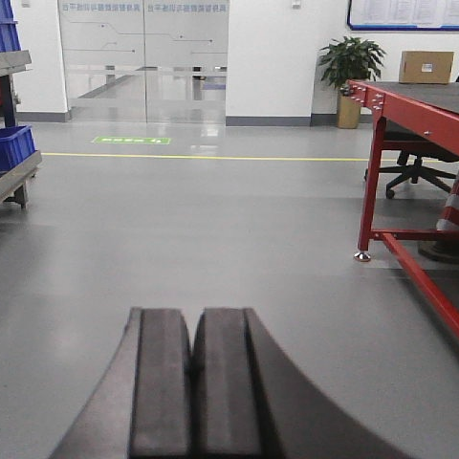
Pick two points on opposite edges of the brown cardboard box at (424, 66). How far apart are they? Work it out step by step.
True size ≈ 24.6 cm
Edges: (401, 66), (451, 67)
Size in the image = √((451 − 401)² + (67 − 66)²) = 50 px
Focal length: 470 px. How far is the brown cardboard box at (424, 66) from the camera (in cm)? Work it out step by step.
Depth = focal length × true size / size in the image = 470 × 24.6 / 50 = 231.2 cm
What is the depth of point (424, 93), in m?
2.00
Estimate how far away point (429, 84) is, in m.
2.36
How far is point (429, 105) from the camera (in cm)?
169.1
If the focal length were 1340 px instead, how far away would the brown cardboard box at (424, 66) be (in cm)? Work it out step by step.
Depth = focal length × true size / size in the image = 1340 × 24.6 / 50 = 659.3 cm
